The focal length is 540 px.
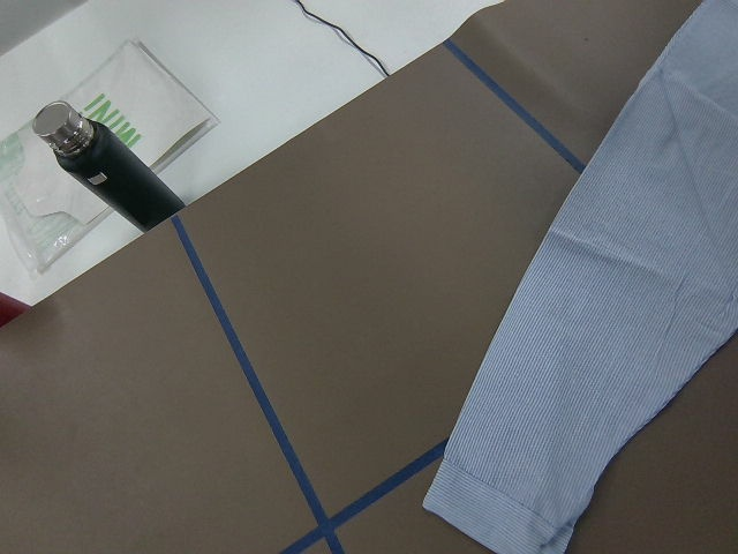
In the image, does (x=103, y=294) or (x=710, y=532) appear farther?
(x=103, y=294)

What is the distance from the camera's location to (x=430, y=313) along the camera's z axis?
534 mm

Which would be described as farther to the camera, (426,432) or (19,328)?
(19,328)

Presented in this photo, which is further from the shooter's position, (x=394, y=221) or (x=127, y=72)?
(x=127, y=72)

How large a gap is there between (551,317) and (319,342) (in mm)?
228

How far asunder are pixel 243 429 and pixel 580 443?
31.1cm

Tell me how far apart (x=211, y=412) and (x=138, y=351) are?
119 mm

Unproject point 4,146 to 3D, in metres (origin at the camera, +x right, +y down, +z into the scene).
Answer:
(-0.597, -0.219, 0.871)

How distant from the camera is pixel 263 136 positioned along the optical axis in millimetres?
806

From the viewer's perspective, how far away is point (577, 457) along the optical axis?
1.476 feet

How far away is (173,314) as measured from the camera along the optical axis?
599 millimetres

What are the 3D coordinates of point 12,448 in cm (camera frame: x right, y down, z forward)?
(-38.6, 18.2, 57.6)

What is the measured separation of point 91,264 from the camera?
759 millimetres

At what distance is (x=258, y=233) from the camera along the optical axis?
24.28 inches

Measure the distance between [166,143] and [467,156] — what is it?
46.1cm

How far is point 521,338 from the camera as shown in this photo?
1.646 ft

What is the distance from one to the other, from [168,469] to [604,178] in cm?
52.6

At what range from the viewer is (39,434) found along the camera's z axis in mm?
575

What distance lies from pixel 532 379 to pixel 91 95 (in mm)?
807

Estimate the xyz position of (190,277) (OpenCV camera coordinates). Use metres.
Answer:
(-0.204, -0.003, 0.613)

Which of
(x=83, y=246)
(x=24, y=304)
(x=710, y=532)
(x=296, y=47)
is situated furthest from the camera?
(x=296, y=47)

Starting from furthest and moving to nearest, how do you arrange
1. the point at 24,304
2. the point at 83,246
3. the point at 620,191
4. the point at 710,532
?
1. the point at 83,246
2. the point at 24,304
3. the point at 620,191
4. the point at 710,532

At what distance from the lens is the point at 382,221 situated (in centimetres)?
58.8
